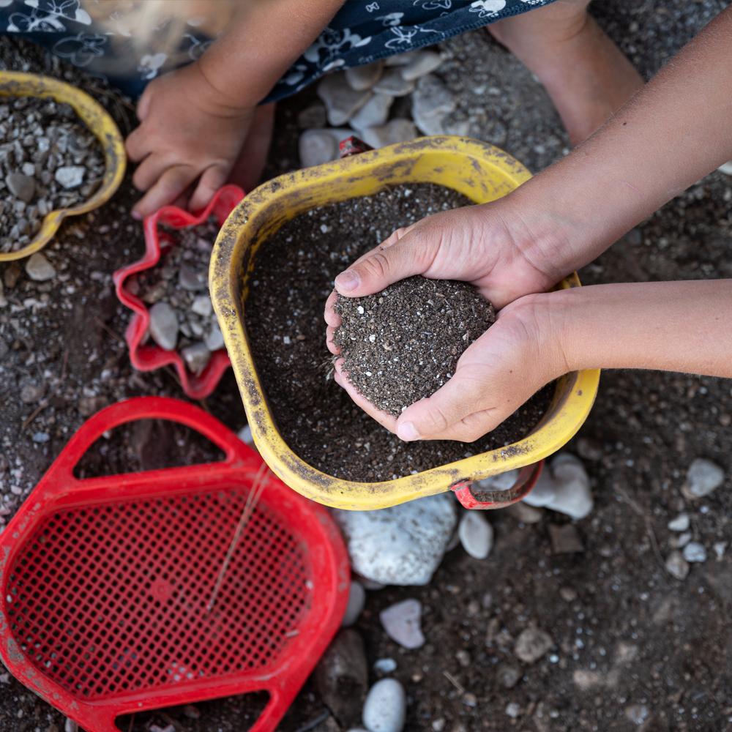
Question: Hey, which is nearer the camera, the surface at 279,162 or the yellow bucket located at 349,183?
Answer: the yellow bucket located at 349,183

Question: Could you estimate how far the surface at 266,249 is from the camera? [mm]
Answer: 523mm

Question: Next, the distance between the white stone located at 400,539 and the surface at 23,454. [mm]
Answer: 228mm

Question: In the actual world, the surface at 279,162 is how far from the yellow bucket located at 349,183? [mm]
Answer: 135mm

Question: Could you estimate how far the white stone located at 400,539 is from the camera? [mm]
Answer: 590mm

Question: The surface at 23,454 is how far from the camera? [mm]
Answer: 554mm

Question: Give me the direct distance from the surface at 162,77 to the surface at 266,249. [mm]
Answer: 142mm

